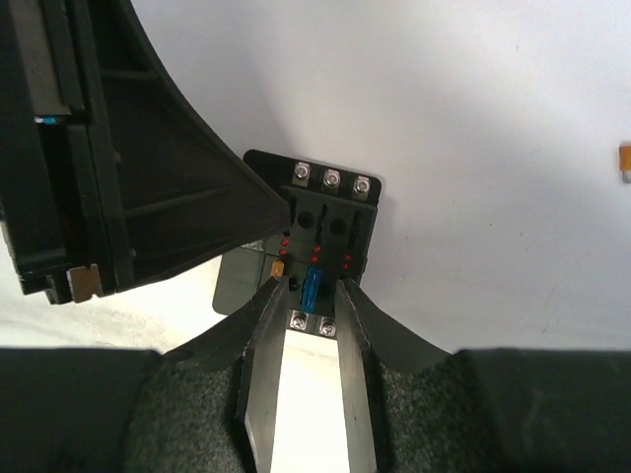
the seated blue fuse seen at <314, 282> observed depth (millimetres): 175
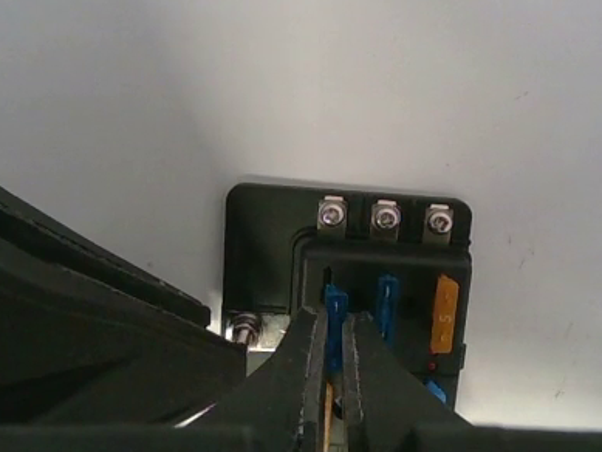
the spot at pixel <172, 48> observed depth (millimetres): 174
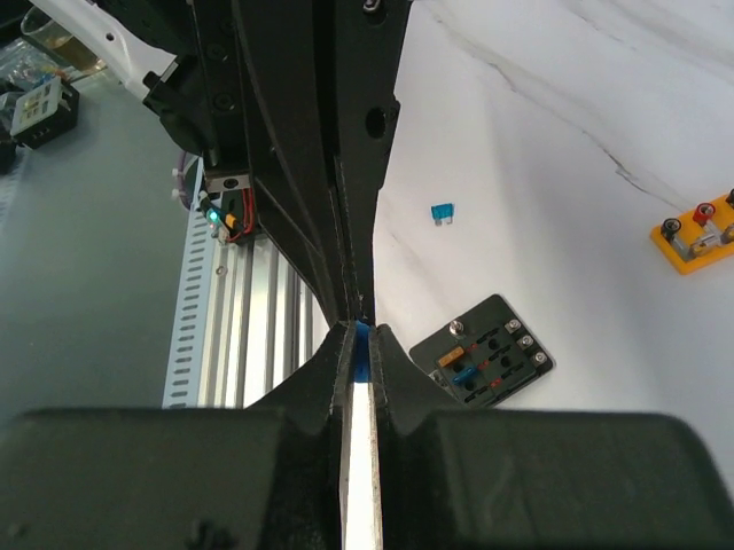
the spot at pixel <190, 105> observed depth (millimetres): 393
